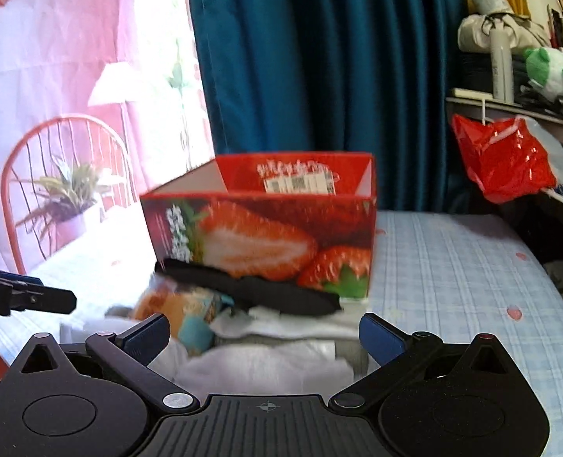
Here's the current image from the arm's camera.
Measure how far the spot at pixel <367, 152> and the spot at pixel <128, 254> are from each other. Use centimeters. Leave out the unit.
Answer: 53.9
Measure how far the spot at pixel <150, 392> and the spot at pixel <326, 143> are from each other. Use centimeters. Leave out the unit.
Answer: 64.0
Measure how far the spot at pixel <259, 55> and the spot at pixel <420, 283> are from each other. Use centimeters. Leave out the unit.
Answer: 52.8
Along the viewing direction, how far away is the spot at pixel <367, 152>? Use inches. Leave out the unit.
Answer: 24.1
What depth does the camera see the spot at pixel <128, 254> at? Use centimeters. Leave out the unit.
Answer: 49.8
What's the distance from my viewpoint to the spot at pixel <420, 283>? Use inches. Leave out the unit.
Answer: 13.8
